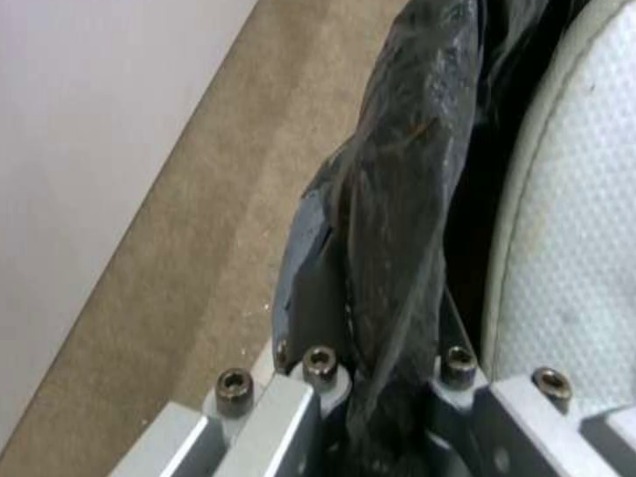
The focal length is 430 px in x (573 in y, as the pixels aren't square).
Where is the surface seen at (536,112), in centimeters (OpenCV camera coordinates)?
(8.1, -3.5, 15.9)

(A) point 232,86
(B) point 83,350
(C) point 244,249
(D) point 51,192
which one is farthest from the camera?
(A) point 232,86

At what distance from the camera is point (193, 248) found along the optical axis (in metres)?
0.62

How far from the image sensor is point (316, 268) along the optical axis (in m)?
0.12

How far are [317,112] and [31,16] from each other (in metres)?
0.53

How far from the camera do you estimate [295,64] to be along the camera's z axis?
2.840ft

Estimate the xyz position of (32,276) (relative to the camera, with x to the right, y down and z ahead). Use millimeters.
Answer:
(-289, 29, 436)

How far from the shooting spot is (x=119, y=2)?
0.44 m

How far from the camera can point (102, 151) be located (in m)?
0.49

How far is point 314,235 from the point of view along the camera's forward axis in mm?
133

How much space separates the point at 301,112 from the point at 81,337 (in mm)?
465

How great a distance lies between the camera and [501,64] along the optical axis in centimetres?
14.4

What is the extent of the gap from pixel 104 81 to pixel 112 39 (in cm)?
3.4

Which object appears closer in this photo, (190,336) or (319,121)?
(190,336)

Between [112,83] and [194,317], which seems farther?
[194,317]

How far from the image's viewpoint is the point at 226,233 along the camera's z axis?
64.4 centimetres

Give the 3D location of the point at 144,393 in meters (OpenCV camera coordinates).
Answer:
(-0.210, 0.142, 0.517)

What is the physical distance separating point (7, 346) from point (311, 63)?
643 mm

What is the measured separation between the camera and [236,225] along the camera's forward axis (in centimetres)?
65.5

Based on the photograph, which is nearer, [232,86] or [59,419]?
[59,419]

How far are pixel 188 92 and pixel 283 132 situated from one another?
168 millimetres

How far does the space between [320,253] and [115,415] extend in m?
0.47

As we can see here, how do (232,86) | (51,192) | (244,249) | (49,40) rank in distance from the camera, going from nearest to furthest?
(49,40), (51,192), (244,249), (232,86)
